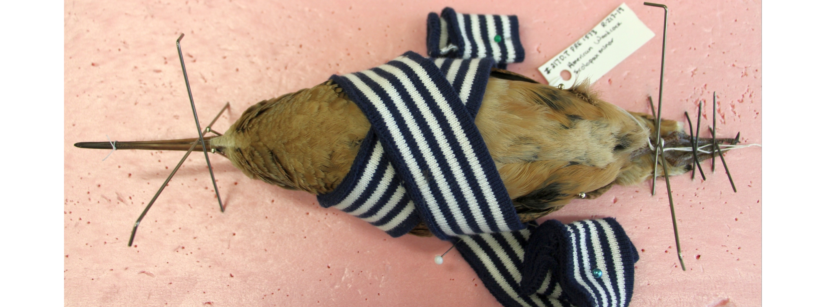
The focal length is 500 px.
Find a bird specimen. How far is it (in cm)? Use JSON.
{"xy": [506, 123], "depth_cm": 20.5}
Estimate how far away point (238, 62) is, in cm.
28.0
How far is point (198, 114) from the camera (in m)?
0.276
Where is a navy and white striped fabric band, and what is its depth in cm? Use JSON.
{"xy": [424, 150], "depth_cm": 19.9}
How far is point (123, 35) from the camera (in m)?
0.281
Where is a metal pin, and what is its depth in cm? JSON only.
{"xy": [196, 122], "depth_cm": 21.7}
